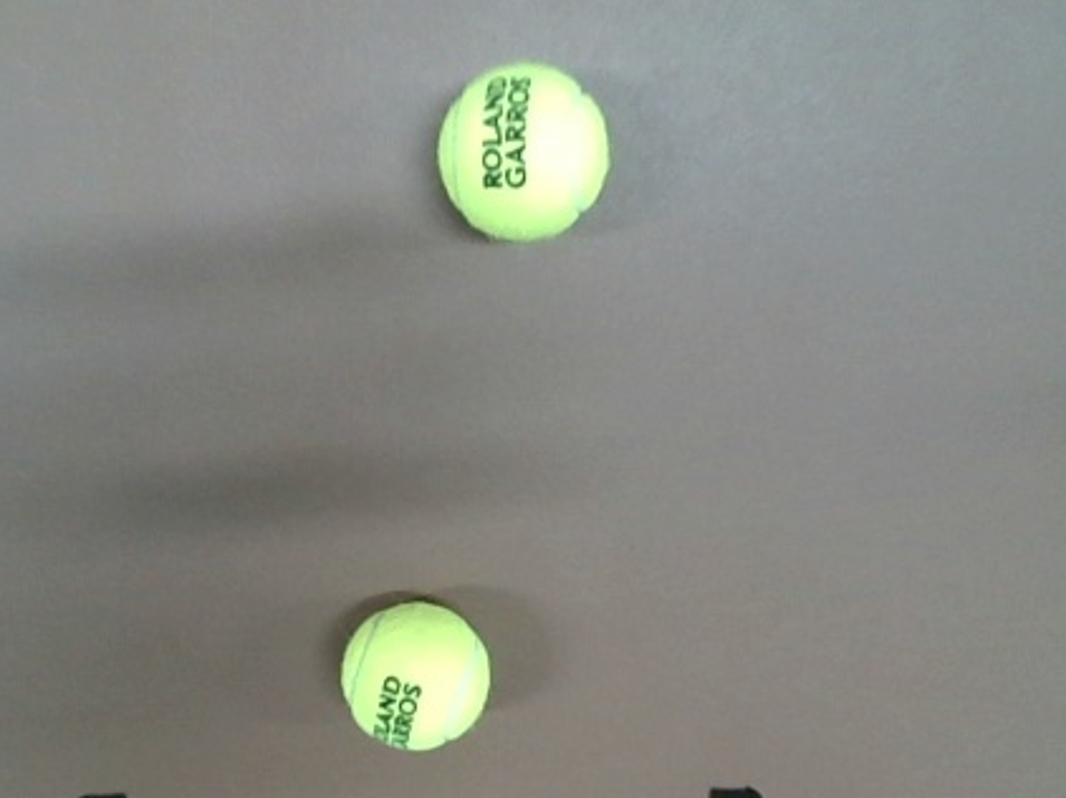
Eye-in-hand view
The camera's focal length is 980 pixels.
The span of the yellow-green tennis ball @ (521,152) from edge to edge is 6.4 centimeters.
